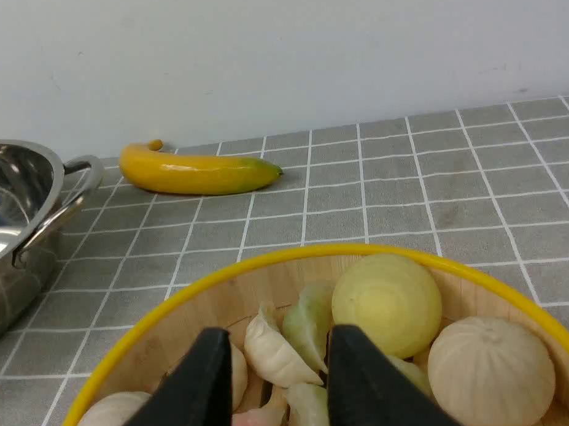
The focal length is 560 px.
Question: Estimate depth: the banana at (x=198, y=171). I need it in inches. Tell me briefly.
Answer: It's roughly 19.7 in from the lens.

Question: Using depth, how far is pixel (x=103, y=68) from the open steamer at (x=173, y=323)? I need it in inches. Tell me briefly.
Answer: About 14.2 in.

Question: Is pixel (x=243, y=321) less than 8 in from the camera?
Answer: No.

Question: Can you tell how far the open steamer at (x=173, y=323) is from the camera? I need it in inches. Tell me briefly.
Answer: It's roughly 12.1 in from the lens.

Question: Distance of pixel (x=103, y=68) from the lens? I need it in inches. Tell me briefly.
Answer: I'd say 22.5 in.

